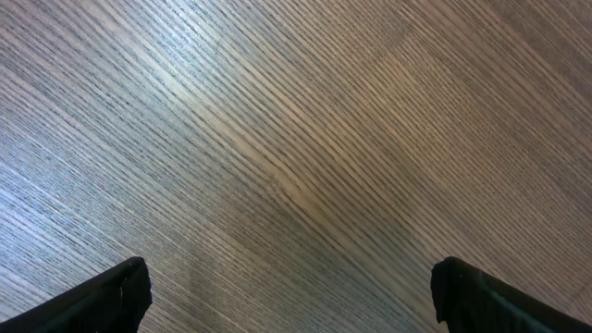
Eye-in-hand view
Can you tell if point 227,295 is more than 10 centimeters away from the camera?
yes
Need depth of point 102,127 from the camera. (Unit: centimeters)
12.8 centimeters
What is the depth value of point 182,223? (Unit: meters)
0.134 meters
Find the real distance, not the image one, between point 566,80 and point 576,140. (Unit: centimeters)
3.2 centimeters
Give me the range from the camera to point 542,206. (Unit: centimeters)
15.5 centimeters
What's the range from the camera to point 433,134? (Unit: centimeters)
14.5 centimeters
